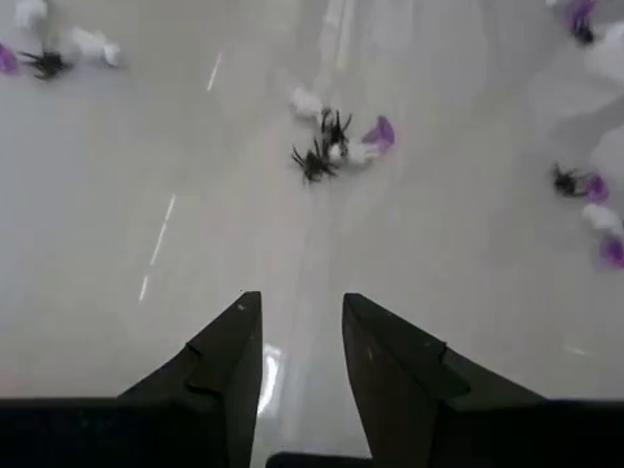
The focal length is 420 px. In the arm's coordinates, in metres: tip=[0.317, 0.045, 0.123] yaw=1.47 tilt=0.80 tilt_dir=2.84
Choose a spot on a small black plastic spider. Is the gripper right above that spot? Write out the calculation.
Small black plastic spider: pixel (50, 64)
Spot straight below the gripper: (238, 374)
Offset right in the picture ≈ -0.132 m
Offset up in the picture ≈ 0.191 m
Picture right, in the arm's axes = (cos(yaw), sin(yaw)) = (cos(1.47), sin(1.47)) = (0.101, 0.995)
Picture up, in the arm's axes = (-sin(yaw), cos(yaw)) = (-0.995, 0.101)
Move = offset right × picture right + offset up × picture up = -0.132 × (0.101, 0.995) + 0.191 × (-0.995, 0.101) = (-0.203, -0.112) m
New position = tip + move = (0.317, 0.045) + (-0.203, -0.112) = (0.114, -0.067) m
Distance to move = √((-0.203)² + (-0.112)²) = 0.232 m
Lined up (within 0.02 m)? 0.232 ≥ 0.02, so no
